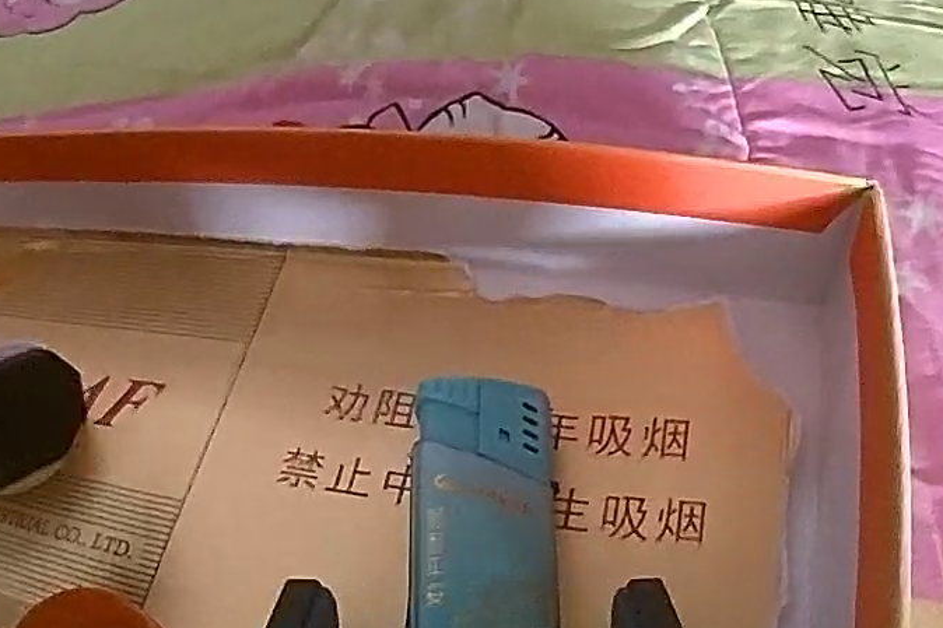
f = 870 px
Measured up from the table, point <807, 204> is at 3 cm.
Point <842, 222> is 3 cm above the table.
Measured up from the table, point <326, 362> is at 0 cm.
